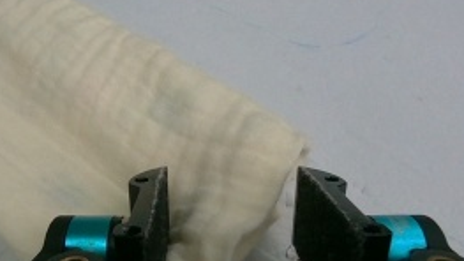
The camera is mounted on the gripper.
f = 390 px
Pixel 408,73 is 0.0 cm above the table.
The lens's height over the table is 10.4 cm.
